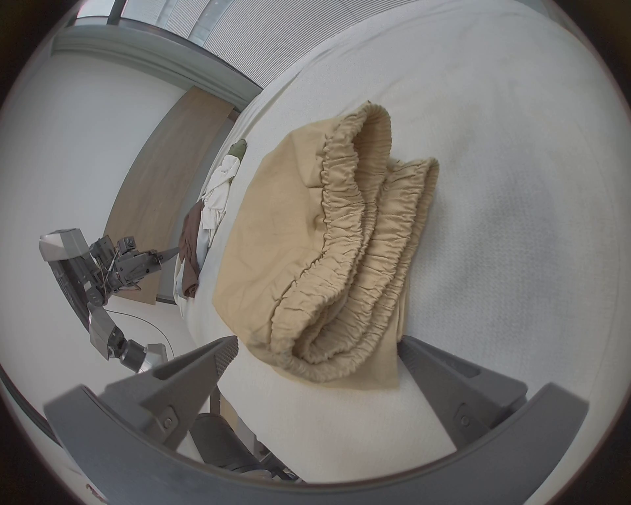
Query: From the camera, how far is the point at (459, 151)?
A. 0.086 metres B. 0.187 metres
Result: A
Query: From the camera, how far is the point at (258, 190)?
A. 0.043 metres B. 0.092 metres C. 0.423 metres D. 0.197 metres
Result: D
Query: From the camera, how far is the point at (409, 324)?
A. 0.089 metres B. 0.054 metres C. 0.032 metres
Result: A
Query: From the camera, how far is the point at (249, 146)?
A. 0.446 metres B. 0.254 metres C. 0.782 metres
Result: A
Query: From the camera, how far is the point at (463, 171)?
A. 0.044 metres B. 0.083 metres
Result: B
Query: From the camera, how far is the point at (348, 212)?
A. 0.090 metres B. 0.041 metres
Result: A
